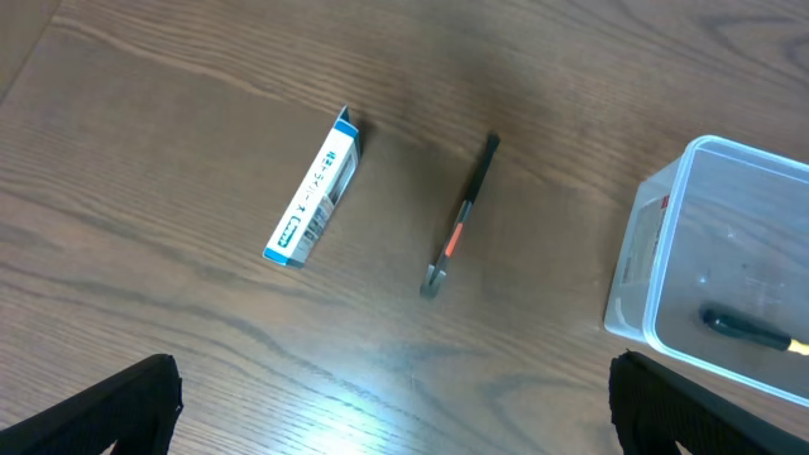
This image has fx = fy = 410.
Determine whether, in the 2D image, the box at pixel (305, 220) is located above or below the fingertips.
In the 2D image, the box at pixel (305, 220) is above the fingertips.
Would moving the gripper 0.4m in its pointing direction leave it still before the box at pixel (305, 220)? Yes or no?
no
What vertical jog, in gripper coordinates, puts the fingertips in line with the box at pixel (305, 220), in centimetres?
The TCP, moving up or down in the gripper's own frame to center on the box at pixel (305, 220), needs to go 7.3cm down.
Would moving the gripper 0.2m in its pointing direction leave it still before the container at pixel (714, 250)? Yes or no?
yes
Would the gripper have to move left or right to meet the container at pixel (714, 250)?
Right, as far as I can tell.
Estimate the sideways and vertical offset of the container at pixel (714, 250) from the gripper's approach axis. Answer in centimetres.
Move the gripper 31.4cm to the right and 13.1cm down.
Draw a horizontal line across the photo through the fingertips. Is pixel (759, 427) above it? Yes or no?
No.
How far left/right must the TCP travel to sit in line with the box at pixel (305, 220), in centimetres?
Maybe 8.5cm to the left.
